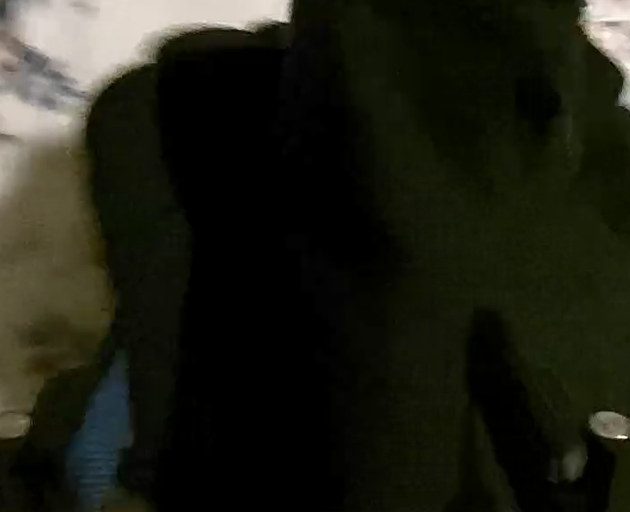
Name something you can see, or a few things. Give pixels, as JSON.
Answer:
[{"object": "black garment", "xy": [390, 207]}]

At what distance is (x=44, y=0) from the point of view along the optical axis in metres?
0.261

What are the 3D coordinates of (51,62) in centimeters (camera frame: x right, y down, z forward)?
(-14.6, -10.2, 25.9)

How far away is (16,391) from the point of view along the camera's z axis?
22.6 centimetres

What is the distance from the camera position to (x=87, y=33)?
270mm

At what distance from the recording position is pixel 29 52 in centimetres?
25.4

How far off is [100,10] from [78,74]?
0.046 metres

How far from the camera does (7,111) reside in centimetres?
24.6

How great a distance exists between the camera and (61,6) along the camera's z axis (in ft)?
0.870

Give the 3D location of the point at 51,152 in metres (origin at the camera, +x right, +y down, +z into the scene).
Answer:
(-0.136, -0.050, 0.253)

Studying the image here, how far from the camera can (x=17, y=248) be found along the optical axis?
0.238 m

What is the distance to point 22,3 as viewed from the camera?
0.256 meters
